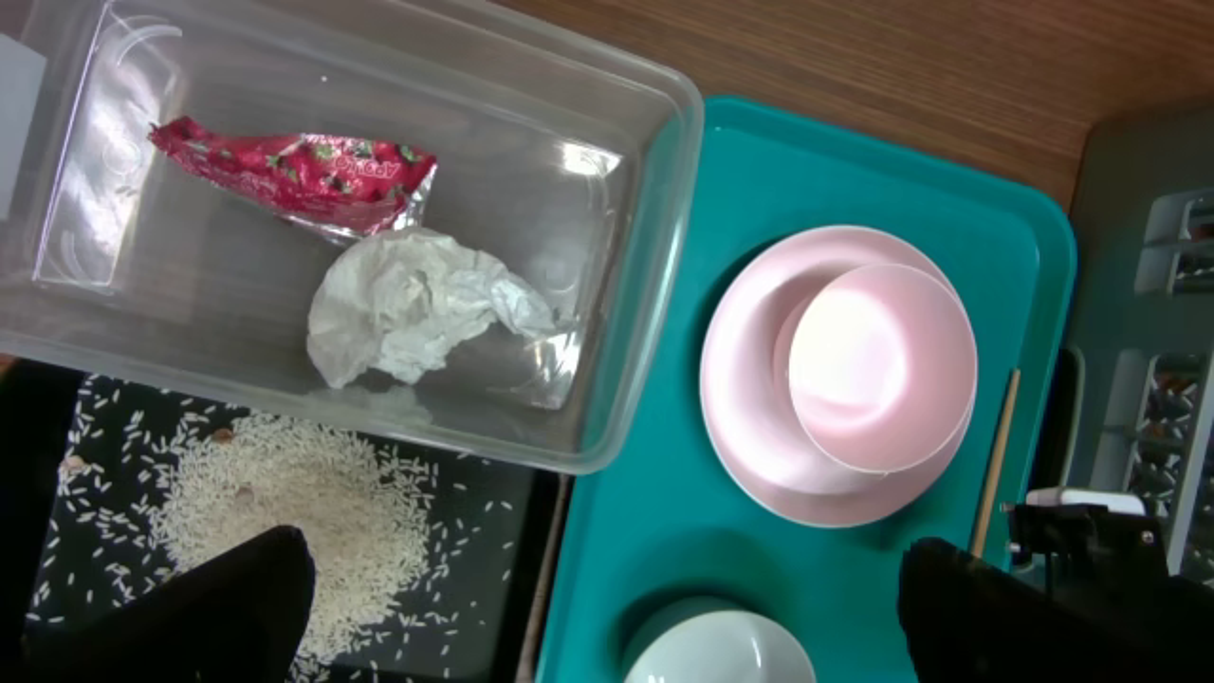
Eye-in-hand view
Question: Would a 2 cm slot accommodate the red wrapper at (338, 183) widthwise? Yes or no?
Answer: no

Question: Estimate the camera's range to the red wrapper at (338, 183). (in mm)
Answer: 320 mm

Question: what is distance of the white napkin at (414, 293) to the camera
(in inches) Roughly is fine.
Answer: 12 in

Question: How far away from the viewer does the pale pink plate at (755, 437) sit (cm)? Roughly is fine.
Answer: 38 cm

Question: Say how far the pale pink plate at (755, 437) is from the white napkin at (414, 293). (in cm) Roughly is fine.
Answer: 22 cm

